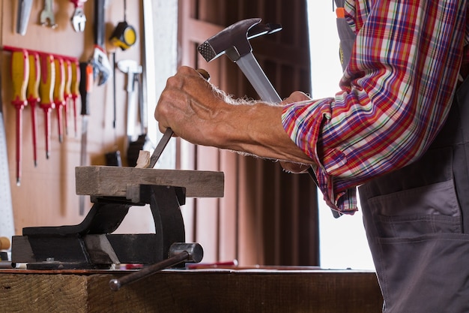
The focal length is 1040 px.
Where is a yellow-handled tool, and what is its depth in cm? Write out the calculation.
Position in the image: (19, 97)
Endpoints: (19, 185), (20, 49)
Span in the image = √((20 - 19)² + (185 - 49)²) = 136 px
True span ≈ 29.0 cm
Distance from the camera = focal length × true span / span in the image = 1040 × 29.0 / 136 = 221.8 cm
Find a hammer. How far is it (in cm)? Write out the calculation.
Position in the image: (246, 58)
Endpoints: (227, 27), (338, 215)
Span in the image = √((338 - 227)² + (215 - 27)²) = 218 px
True span ≈ 29.5 cm
Distance from the camera = focal length × true span / span in the image = 1040 × 29.5 / 218 = 140.7 cm
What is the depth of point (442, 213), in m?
1.115
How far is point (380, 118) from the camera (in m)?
1.043
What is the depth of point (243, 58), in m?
1.410
